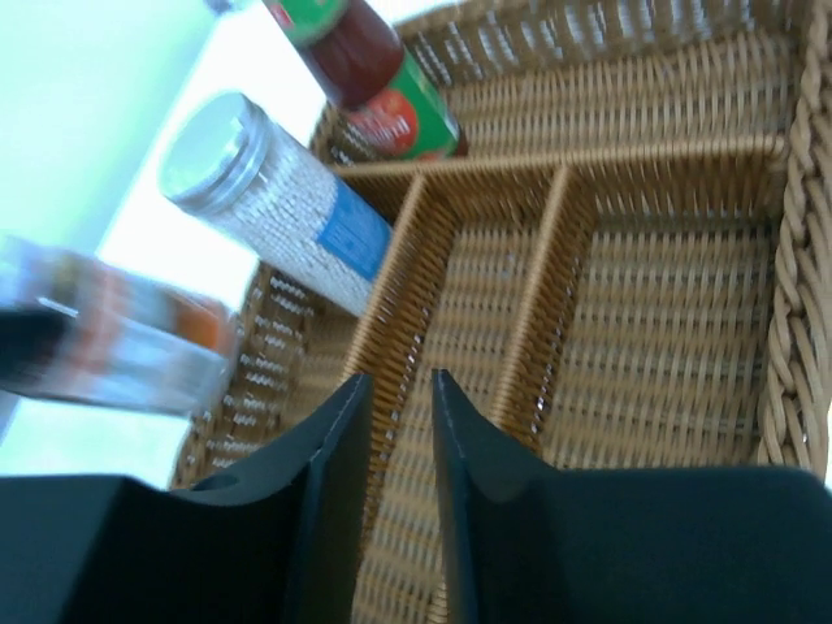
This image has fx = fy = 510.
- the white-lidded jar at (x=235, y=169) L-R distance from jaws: Left 7.0 cm.
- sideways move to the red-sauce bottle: Left 2.6 cm.
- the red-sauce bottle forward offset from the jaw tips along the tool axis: 19.3 cm.
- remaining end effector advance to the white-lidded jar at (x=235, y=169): 10.2 cm.
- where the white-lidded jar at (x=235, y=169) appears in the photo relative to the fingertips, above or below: Above.
